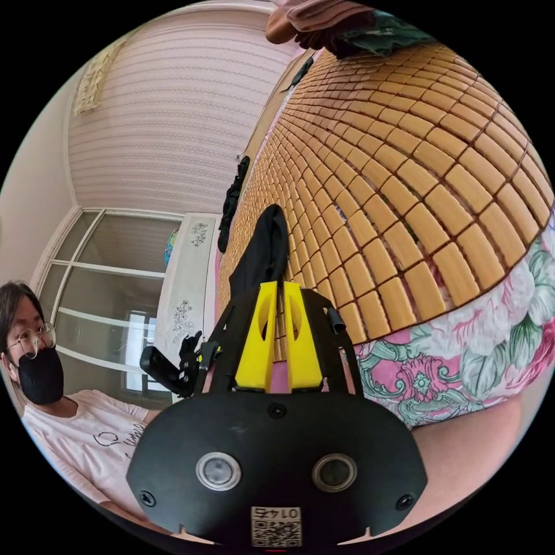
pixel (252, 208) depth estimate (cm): 54.7
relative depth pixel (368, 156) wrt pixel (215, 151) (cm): -110.6
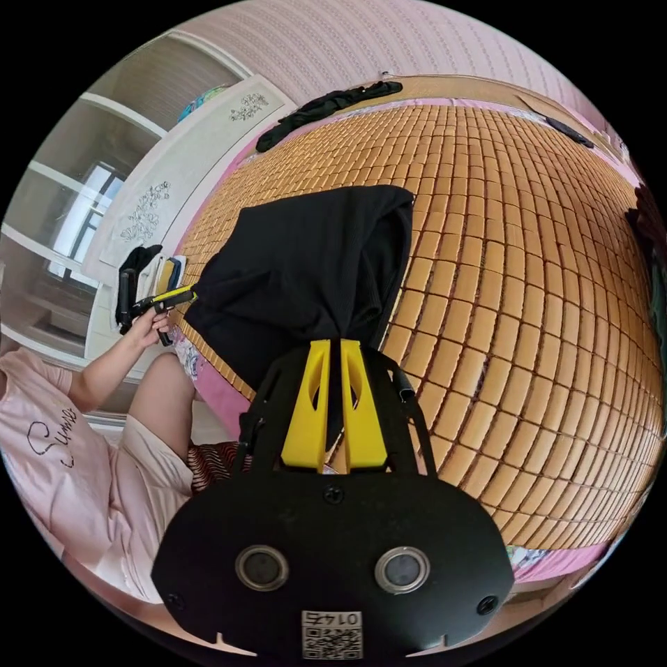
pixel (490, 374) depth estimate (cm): 12.8
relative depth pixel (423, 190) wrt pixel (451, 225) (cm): 3.1
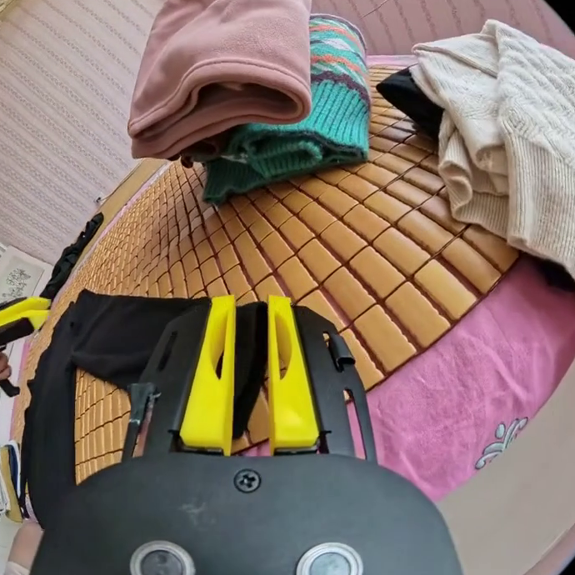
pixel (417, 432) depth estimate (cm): 9.8
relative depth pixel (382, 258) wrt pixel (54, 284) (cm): -64.0
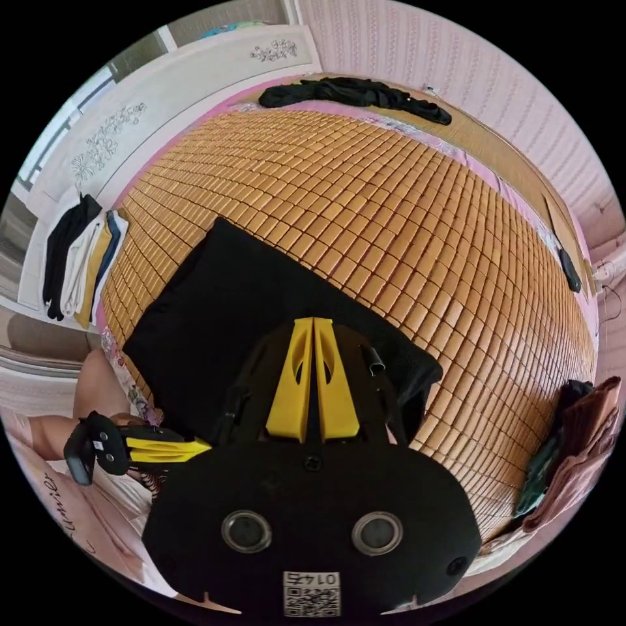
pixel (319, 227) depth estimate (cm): 24.4
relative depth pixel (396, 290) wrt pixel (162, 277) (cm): -3.7
